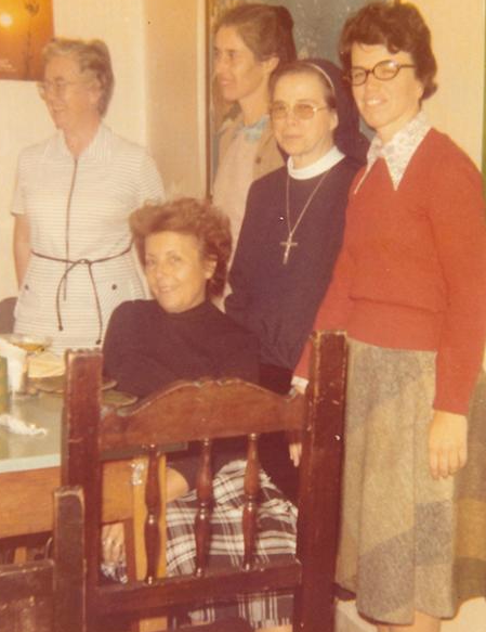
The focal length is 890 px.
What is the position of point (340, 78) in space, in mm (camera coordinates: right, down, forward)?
(205, -499, 1873)

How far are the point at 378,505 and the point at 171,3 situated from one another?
2326 mm

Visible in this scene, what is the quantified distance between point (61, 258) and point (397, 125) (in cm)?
143

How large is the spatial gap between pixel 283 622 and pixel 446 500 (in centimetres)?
37

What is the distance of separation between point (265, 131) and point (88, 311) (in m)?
0.85

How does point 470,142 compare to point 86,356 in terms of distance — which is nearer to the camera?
point 86,356

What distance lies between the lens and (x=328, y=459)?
1084 mm

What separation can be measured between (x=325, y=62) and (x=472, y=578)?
108cm

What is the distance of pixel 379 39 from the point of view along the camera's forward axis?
1.57 meters

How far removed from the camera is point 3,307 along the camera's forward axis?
102 inches

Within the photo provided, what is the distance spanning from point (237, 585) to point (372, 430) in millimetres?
567

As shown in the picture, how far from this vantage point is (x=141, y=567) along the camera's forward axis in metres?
1.62

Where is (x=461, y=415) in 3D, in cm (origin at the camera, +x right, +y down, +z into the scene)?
(36, 17, 148)

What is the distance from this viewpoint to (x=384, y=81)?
5.15 feet

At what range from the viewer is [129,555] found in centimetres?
163

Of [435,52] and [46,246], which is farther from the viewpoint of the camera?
[46,246]

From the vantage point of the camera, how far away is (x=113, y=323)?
2.13 m

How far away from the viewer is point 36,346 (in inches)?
80.5

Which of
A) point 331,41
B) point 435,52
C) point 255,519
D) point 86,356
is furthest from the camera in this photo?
point 331,41

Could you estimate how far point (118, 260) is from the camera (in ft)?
9.20

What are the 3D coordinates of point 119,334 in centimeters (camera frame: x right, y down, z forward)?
(-29, 4, 210)

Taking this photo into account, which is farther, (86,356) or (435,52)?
(435,52)

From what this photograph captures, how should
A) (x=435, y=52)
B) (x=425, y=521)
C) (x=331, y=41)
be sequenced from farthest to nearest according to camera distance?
(x=331, y=41)
(x=435, y=52)
(x=425, y=521)
